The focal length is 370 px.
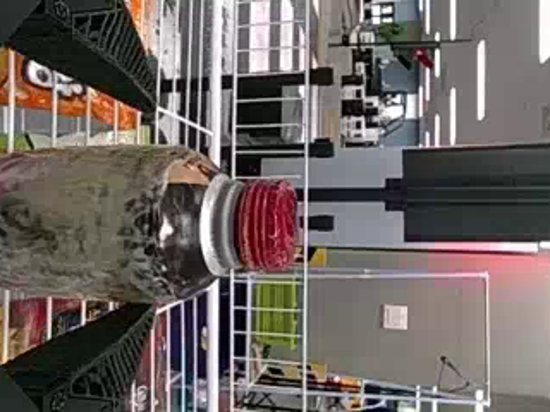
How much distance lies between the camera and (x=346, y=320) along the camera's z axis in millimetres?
1950

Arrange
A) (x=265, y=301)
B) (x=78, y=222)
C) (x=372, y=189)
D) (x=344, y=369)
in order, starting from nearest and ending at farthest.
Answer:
(x=78, y=222) < (x=372, y=189) < (x=265, y=301) < (x=344, y=369)

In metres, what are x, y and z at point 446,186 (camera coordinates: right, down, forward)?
(0.550, -0.064, 1.154)

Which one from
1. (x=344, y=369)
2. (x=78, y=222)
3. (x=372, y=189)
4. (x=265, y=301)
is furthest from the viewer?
(x=344, y=369)

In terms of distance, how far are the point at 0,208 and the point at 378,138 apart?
26.946ft

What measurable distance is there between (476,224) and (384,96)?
286.79 inches

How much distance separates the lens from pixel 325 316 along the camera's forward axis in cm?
198.9

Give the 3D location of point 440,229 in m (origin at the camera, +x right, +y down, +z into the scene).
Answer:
(0.566, 0.079, 1.227)

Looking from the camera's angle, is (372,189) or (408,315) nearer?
(372,189)

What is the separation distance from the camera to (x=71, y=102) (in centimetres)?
39.7

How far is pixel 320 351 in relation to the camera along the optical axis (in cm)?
199.2

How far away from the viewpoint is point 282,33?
3.786 meters

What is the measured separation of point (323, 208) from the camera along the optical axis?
1.868 m

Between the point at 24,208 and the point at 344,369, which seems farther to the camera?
the point at 344,369

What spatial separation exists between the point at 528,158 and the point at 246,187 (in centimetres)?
136.7

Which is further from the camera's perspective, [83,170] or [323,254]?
[323,254]

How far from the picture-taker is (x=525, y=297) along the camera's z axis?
172.4 centimetres

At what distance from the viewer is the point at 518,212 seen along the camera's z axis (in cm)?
115.1

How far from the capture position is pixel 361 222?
1.826m

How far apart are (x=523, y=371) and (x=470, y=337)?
341 millimetres

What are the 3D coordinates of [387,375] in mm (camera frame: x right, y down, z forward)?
(579, 869, 1864)

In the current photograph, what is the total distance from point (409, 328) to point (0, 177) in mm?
1960

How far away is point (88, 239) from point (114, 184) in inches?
0.83
